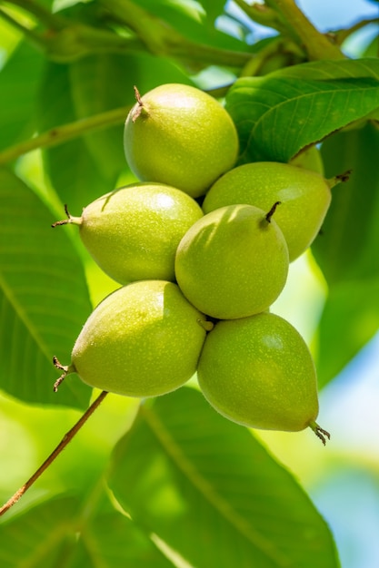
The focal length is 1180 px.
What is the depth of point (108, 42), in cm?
56.4
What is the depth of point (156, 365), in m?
0.392
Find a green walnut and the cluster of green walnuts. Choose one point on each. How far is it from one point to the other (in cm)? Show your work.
Green walnut: pixel (139, 340), depth ≈ 39.3 cm
Cluster of green walnuts: pixel (201, 267), depth ≈ 39.6 cm
Gap across the image ≈ 3.2 cm
Depth gap = 39.6 − 39.3 = 0.3 cm
Distance = √(gap across the image² + depth gap²) = √(3.2² + 0.3²) = 3.2 cm
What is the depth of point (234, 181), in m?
0.426
